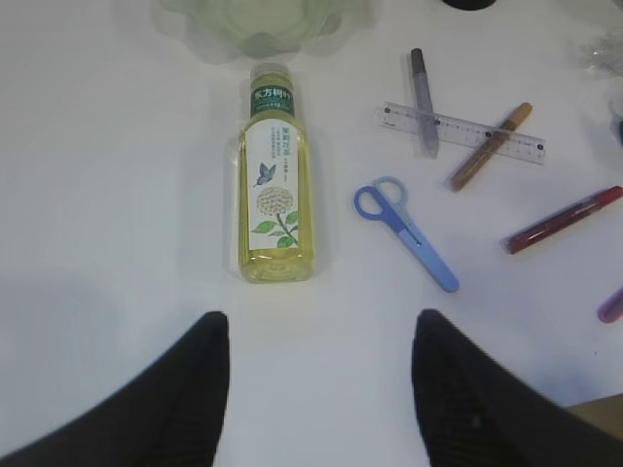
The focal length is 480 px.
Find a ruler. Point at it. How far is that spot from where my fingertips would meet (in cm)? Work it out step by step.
Where the fingertips would meet: at (321, 342), depth ≈ 12.0 cm
Ruler: at (527, 148), depth ≈ 46.5 cm
Ahead = object depth − fingertip depth = 46.5 − 12.0 = 34.5 cm
Right of the fingertips ≈ 20.5 cm
Down from the fingertips ≈ -9.8 cm
Straight-line distance = √(ahead² + right² + down²) = √(34.5² + 20.5² + (-9.8)²) = 41.3 cm
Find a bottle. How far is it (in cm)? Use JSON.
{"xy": [275, 235], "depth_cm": 36.4}
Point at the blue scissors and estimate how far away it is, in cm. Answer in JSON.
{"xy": [392, 214], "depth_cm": 43.7}
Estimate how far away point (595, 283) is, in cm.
42.3
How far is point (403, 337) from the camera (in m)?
0.398
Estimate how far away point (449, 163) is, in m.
0.467
